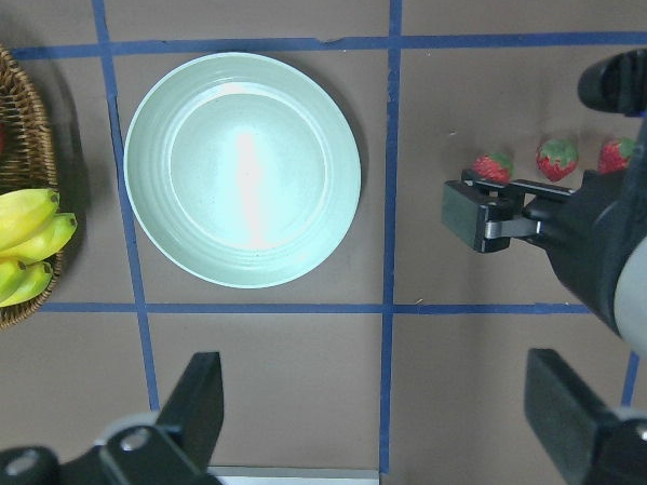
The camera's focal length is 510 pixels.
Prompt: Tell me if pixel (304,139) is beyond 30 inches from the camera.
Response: No

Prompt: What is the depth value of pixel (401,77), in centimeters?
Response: 41.2

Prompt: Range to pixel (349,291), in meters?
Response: 0.477

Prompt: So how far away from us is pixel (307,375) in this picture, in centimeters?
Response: 50.9

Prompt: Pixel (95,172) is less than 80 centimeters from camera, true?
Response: Yes

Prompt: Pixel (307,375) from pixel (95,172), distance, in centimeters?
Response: 27.6

